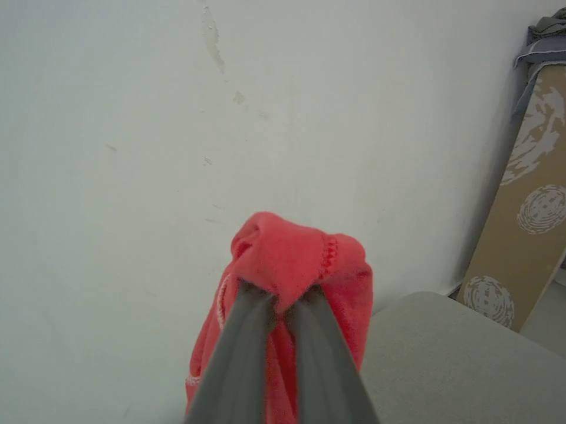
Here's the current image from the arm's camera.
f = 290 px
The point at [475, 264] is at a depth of 1117 mm.
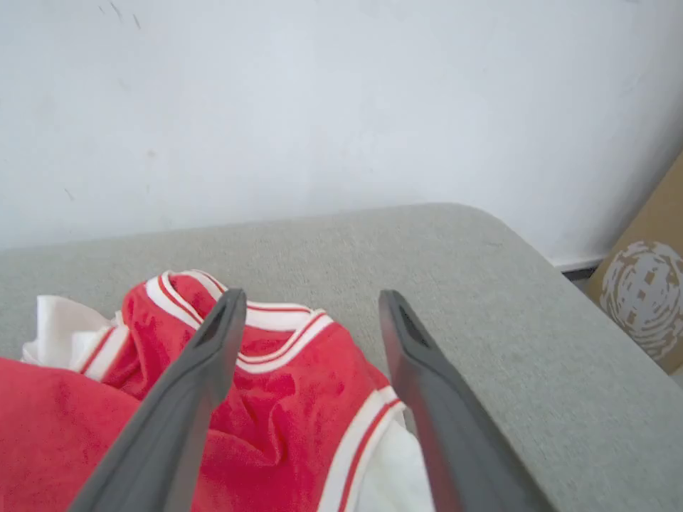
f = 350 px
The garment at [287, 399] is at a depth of 200 mm.
